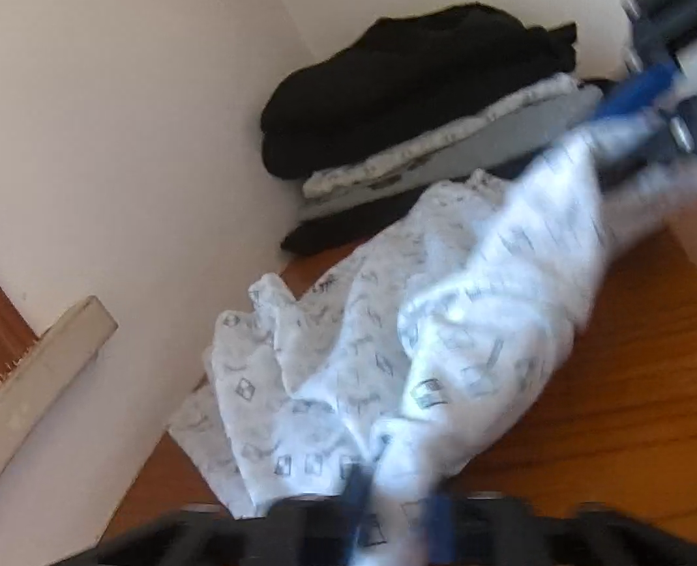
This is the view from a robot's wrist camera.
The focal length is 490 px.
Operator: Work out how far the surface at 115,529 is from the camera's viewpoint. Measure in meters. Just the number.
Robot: 0.250
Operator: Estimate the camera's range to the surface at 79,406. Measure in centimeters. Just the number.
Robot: 27.5
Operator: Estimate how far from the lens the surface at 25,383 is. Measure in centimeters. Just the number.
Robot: 22.0
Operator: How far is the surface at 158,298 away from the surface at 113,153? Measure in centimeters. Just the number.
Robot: 12.4
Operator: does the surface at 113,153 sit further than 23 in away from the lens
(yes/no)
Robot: No
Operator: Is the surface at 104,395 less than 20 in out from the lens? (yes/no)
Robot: Yes
